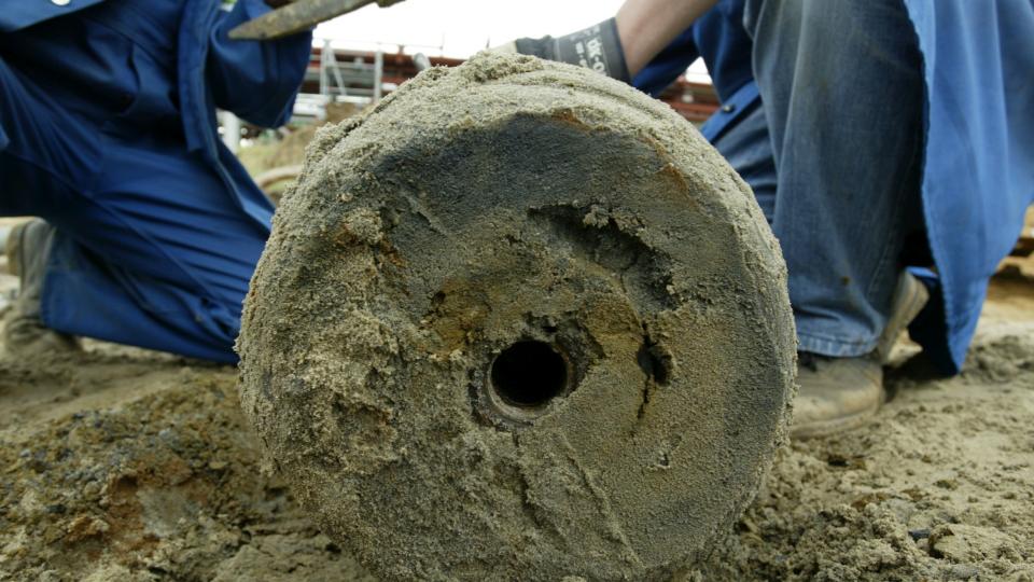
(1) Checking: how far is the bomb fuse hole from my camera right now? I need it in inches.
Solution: 37.5 inches
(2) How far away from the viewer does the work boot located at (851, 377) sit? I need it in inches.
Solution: 53.0 inches
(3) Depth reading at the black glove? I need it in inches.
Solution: 48.4 inches
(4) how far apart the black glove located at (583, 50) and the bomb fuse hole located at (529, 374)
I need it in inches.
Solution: 16.4 inches
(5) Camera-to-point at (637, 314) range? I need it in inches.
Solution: 35.2 inches
